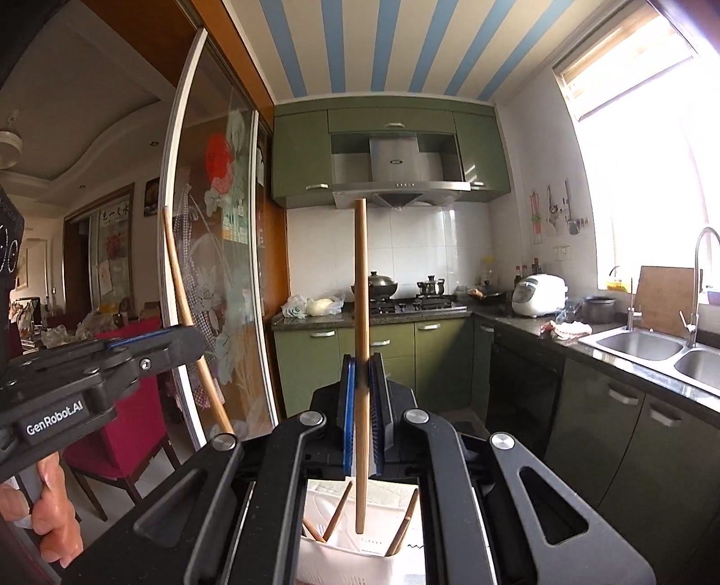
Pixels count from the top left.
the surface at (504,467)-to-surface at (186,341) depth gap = 0.06 m
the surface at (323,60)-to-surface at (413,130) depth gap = 0.47 m
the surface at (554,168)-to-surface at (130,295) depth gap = 0.90 m
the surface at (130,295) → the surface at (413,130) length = 3.06 m
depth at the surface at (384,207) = 2.10 m
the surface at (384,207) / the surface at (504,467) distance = 2.19 m
